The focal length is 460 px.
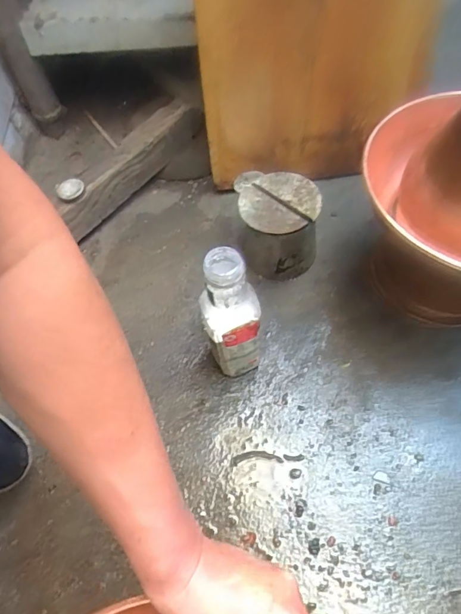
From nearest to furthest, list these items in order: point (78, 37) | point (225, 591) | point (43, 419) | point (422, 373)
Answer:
point (43, 419) < point (225, 591) < point (422, 373) < point (78, 37)

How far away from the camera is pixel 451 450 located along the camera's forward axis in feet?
1.71

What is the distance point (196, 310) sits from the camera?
0.64 m

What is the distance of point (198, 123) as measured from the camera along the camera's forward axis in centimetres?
74.0

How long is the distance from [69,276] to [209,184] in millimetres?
537

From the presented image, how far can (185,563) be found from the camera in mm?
292

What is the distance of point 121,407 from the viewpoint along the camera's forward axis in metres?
0.26

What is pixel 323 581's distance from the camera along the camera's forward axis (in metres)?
0.47

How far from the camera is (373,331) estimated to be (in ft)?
1.99

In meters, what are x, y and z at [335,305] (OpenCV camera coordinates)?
(0.146, -0.002, 0.634)

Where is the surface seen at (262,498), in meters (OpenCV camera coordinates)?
(0.036, 0.214, 0.508)

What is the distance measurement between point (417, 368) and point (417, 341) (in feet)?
0.13

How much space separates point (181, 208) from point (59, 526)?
0.47 m

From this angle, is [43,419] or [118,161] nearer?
[43,419]

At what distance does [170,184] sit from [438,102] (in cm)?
40.9

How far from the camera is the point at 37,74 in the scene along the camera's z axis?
28.46 inches

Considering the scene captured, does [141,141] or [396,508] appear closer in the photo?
[396,508]

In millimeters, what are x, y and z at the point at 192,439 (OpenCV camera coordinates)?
(-46, 160, 549)

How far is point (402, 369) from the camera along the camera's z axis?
57.6cm

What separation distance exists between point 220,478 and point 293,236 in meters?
0.31

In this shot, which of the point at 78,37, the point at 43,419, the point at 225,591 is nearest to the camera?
the point at 43,419

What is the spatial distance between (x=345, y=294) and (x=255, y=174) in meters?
0.21

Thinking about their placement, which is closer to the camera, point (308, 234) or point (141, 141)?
point (308, 234)
